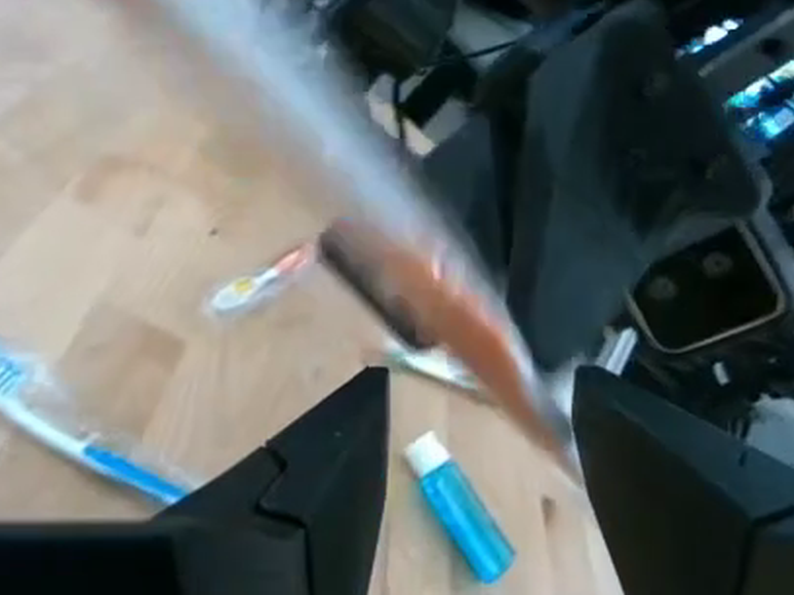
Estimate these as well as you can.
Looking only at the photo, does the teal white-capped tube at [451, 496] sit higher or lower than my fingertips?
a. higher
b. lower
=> b
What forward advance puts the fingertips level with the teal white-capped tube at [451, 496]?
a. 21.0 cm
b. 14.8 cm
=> a
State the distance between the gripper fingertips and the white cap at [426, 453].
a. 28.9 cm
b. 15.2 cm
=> a
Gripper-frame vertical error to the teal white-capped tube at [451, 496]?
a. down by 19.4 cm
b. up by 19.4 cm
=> a
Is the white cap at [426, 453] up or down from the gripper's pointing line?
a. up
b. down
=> b
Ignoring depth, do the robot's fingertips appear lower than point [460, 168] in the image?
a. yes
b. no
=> a
